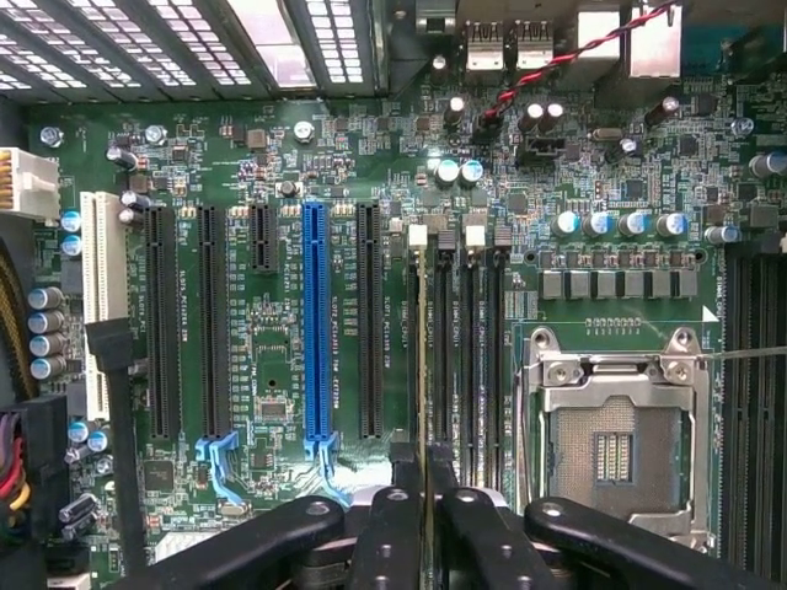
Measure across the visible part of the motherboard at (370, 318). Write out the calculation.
Actual span ≈ 26.7 cm
Edge pixels: (47, 321), (725, 315)
Span in the image = √((725 - 47)² + (321 - 315)²) = 678 px
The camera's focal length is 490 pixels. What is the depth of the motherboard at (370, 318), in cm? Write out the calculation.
Depth = focal length · actual span / span in the image = 490 · 26.7 / 678 = 19.3 cm
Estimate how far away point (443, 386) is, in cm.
19.1
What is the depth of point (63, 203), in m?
0.192
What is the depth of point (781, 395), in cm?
18.9
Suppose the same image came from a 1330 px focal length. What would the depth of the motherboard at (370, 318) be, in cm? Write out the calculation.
Depth = focal length · actual span / span in the image = 1330 · 26.7 / 678 = 52.4 cm
